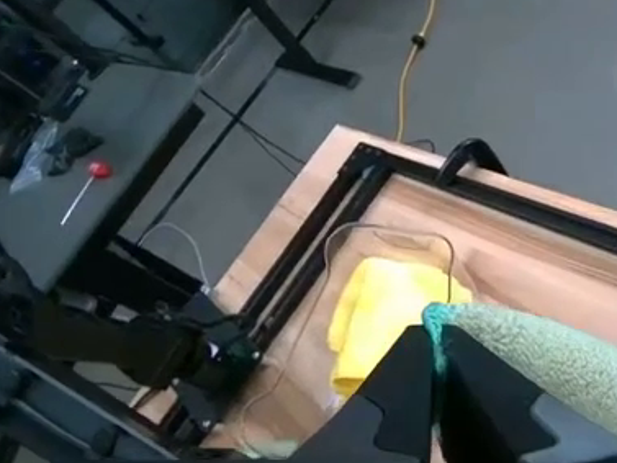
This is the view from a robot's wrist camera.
[INFO] the surface at (295,357) or the surface at (270,162) farther away: The surface at (270,162).
[INFO] estimated depth of the surface at (467,8): 2.5 metres.
[INFO] the surface at (247,128) observed depth: 3.2 metres.
[INFO] the surface at (272,72)/the surface at (211,20) farther from lens: The surface at (211,20).
[INFO] estimated depth of the surface at (524,282): 0.5 metres.
[INFO] the surface at (295,357) / the surface at (524,282) distance: 0.3 metres.
[INFO] direct distance the surface at (211,20)–the surface at (467,8): 2.1 metres.
